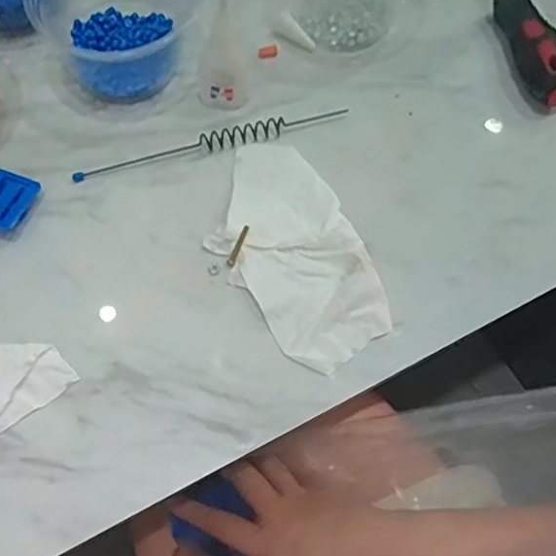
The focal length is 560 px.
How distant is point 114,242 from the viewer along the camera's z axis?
1.227 feet

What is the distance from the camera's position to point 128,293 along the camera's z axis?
0.36 metres

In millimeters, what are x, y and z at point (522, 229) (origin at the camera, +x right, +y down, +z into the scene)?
(156, -27, 408)

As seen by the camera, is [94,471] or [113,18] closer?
[94,471]

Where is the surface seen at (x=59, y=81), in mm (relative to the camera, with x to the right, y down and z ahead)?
(-166, -145, 433)

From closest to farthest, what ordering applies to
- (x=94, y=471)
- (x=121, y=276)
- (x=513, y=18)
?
1. (x=94, y=471)
2. (x=121, y=276)
3. (x=513, y=18)

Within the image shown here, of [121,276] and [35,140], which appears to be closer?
[121,276]

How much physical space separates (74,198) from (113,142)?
5.1 centimetres

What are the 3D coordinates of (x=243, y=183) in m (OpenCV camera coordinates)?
(-0.026, -0.061, 0.397)

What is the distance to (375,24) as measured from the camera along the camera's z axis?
46.6 centimetres

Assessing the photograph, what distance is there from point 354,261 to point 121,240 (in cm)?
15.2

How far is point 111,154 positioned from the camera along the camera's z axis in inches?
15.81

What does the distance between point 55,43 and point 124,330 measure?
0.25m

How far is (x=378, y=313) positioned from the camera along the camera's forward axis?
14.22 inches

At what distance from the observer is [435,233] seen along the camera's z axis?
39.6cm

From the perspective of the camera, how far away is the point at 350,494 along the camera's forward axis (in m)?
0.40

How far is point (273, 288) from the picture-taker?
36.6cm

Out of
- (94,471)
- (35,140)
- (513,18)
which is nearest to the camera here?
(94,471)

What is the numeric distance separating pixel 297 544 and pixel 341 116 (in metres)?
0.30

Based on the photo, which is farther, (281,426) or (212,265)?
(212,265)

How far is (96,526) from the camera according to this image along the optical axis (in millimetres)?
293

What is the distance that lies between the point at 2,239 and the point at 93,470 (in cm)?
17.1

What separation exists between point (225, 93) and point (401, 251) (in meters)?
0.16
